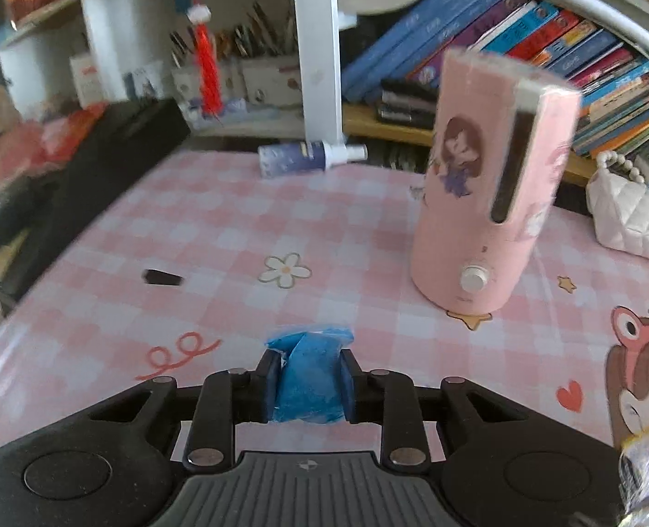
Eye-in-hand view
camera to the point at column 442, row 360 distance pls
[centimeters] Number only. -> 20.4
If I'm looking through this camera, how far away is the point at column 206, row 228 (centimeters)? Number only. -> 30.5
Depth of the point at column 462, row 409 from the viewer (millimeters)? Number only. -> 71
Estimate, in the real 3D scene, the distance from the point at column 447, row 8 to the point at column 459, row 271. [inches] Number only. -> 12.9
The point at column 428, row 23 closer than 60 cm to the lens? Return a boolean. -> true
